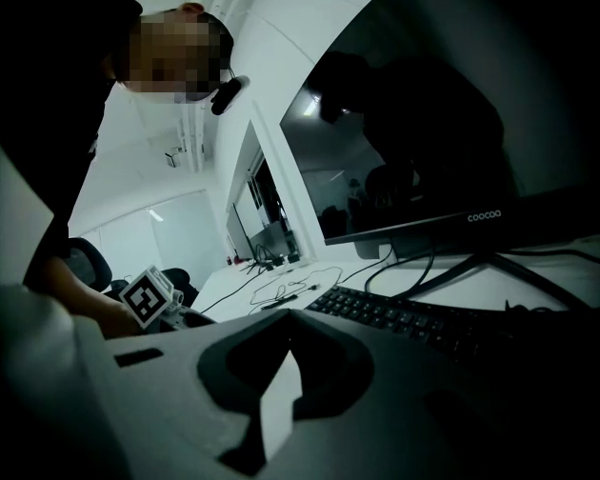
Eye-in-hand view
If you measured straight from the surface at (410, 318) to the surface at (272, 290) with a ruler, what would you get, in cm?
~42.2 centimetres
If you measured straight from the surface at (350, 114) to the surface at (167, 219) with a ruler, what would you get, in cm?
~312.5 centimetres
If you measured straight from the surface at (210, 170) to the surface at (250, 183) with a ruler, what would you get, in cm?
~167.9 centimetres
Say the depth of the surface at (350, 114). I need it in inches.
~7.4 inches
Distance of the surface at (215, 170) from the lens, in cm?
~241.8 centimetres
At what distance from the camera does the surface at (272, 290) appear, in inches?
~18.9 inches
